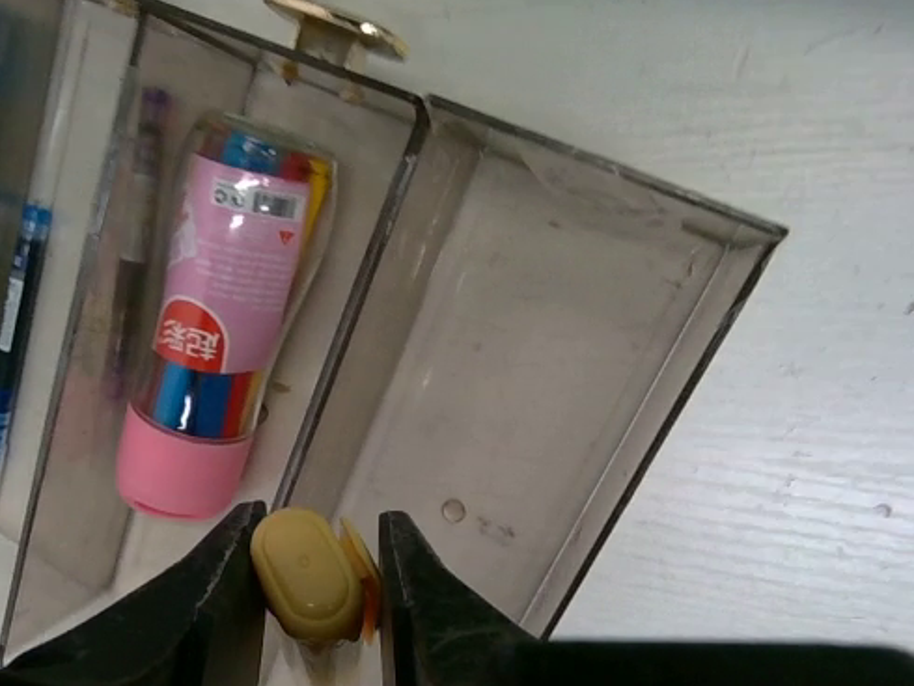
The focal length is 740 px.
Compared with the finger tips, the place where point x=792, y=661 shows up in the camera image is lower.
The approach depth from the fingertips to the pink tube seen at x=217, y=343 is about 8.0 cm.
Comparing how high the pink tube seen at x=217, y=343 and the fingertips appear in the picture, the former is higher.
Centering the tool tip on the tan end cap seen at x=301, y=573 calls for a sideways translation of 0.3 cm to the left.
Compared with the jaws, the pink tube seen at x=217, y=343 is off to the left.
